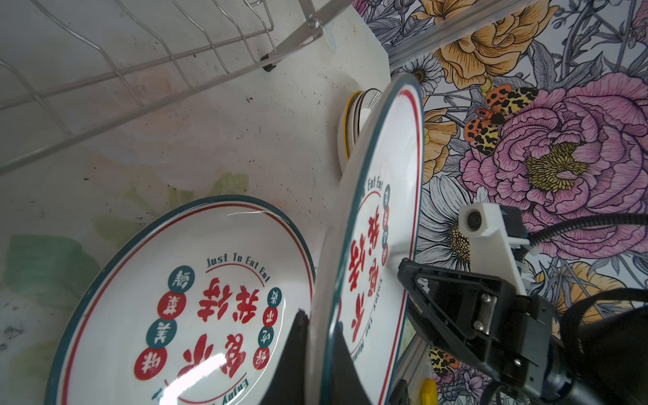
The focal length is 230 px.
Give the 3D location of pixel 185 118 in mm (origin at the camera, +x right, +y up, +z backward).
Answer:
(-109, 60, -191)

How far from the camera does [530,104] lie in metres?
0.51

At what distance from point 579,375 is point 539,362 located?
69 millimetres

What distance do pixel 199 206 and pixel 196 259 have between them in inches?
1.51

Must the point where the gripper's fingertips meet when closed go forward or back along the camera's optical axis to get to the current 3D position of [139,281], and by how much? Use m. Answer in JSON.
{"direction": "forward", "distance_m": 0.047}

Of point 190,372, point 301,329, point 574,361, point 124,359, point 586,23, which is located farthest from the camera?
point 586,23

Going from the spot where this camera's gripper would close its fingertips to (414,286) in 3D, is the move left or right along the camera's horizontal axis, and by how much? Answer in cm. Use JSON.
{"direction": "right", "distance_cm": 8.1}

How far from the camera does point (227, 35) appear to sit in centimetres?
23.4

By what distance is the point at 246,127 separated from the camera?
9.39 inches

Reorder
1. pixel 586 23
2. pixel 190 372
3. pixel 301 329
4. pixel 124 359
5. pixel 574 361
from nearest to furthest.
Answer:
pixel 301 329 < pixel 124 359 < pixel 190 372 < pixel 574 361 < pixel 586 23

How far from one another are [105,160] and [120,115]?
0.100 feet

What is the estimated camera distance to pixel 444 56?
61.5 cm

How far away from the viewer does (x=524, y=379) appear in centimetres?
15.4

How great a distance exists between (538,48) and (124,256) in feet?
2.56

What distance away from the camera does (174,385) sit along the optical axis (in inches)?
6.12

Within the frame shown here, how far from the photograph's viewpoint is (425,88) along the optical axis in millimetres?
645

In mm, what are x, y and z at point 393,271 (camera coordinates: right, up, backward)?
(69, -64, -203)

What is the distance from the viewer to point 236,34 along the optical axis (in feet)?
0.80

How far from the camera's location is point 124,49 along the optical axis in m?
0.16

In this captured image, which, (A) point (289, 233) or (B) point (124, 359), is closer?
(B) point (124, 359)

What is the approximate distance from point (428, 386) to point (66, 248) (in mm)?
701

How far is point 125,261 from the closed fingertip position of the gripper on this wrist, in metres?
0.12

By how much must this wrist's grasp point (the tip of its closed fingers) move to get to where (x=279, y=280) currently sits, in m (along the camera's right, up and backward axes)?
(-0.037, -0.030, -0.138)

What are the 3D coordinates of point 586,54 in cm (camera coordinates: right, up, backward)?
(54.5, 26.4, -45.8)

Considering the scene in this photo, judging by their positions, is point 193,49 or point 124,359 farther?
point 193,49

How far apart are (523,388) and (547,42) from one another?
65.7 cm
